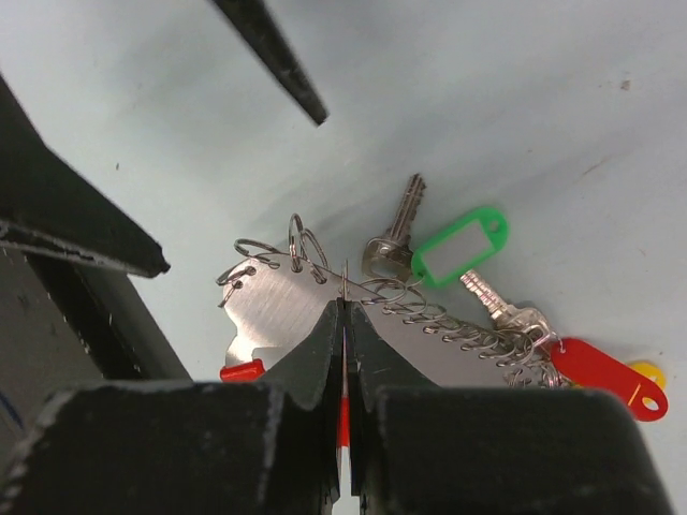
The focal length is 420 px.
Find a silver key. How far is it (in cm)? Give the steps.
Pixel: (528, 321)
Edge pixels: (466, 287), (550, 339)
Span in pixels = sqrt((550 - 466)**2 + (339 - 287)**2) = 99 px
True span ~ 4.6 cm
Distance = focal length * true span / span in pixels = 420 * 4.6 / 99 = 19.5 cm
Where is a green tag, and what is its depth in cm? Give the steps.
Pixel: (478, 235)
Edge pixels: (417, 276), (504, 217)
Span in pixels = sqrt((504 - 417)**2 + (276 - 217)**2) = 105 px
True span ~ 4.8 cm
Distance = focal length * true span / span in pixels = 420 * 4.8 / 105 = 19.2 cm
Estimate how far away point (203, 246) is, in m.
0.21
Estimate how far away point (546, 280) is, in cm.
19.8
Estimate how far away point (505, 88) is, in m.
0.18
